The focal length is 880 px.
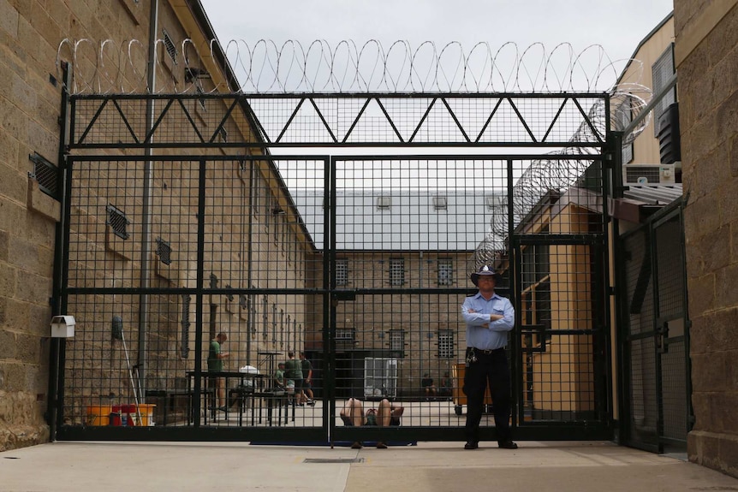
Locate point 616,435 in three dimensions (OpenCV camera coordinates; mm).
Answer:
(2516, 1921, 8977)

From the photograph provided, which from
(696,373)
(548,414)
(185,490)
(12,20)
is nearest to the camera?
(185,490)

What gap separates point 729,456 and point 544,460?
5.71 ft

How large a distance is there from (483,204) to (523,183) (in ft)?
9.97

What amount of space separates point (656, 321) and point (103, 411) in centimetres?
639

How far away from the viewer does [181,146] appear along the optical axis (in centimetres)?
939

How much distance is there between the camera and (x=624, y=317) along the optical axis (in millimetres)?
9008

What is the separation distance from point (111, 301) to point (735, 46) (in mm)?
8460

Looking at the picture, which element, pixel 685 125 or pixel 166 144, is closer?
pixel 685 125

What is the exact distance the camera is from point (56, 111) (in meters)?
9.17

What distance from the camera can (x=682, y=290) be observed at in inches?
285

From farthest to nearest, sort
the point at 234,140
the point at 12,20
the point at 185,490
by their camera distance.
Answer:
the point at 234,140 > the point at 12,20 > the point at 185,490

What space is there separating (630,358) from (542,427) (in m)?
1.12

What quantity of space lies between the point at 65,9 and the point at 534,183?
596 cm

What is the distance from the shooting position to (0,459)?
730cm

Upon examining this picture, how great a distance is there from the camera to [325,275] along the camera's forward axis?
923cm

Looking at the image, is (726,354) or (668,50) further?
(668,50)

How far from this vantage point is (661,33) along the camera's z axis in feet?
54.3

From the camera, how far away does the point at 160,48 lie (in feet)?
47.5

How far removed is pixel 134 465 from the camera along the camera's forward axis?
7.06m

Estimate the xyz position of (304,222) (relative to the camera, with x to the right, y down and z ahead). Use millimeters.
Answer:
(-682, -244, 9328)

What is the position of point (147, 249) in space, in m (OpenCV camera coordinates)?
(-3.35, 0.05, 13.39)

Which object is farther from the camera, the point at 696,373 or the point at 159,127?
the point at 159,127
